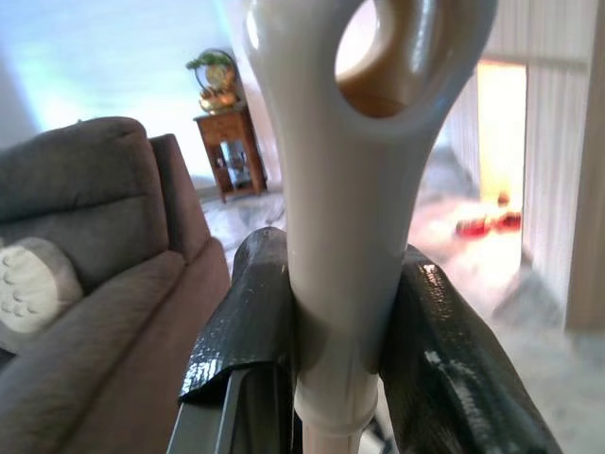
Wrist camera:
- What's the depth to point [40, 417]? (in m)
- That's 0.805 meters.
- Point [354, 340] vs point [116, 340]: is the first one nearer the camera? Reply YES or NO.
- YES
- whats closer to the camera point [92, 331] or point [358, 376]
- It looks like point [358, 376] is nearer.
